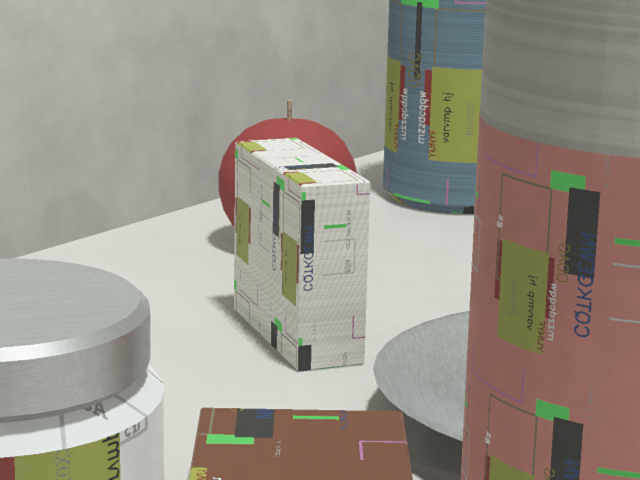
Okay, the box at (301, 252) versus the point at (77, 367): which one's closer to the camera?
The point at (77, 367)

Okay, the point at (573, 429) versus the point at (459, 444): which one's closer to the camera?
The point at (573, 429)

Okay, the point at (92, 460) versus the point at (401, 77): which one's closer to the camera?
The point at (92, 460)

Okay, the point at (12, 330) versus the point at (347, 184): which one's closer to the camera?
The point at (12, 330)

